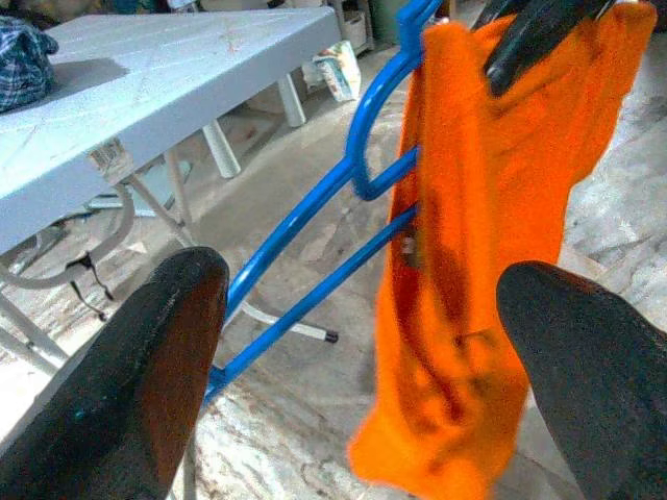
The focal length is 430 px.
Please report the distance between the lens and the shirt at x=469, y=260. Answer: Roughly 24.0 cm.
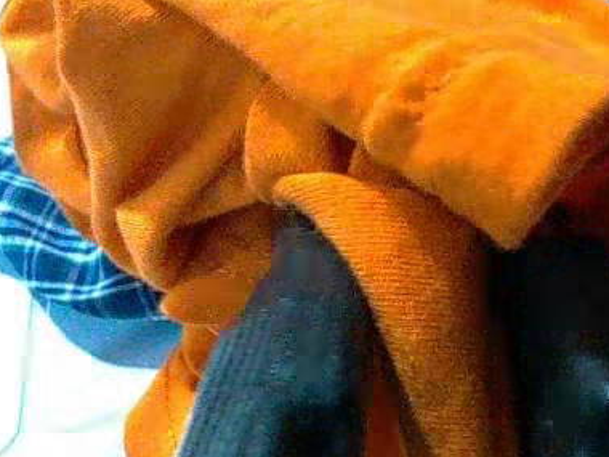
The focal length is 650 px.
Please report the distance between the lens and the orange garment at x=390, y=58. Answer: Roughly 7.0 cm.
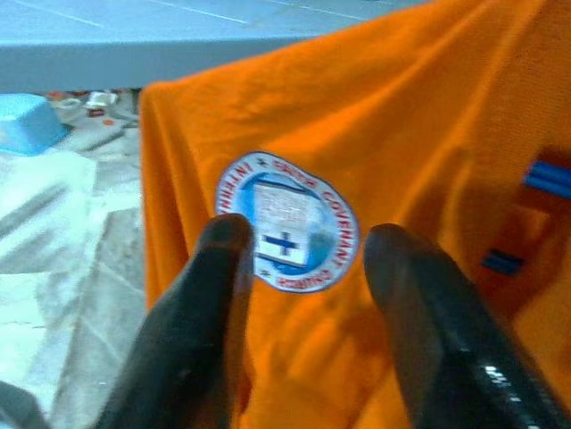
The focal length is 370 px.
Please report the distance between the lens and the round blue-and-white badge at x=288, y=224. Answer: Roughly 19.3 cm.
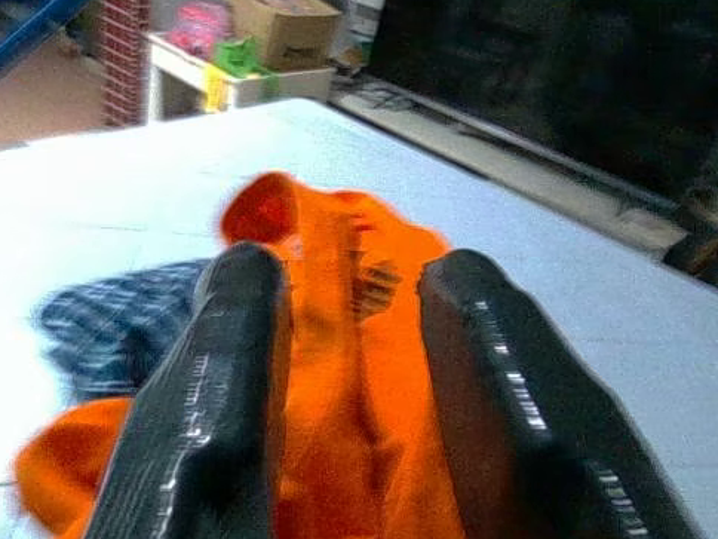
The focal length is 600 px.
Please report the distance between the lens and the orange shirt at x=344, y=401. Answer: Roughly 20.4 cm.
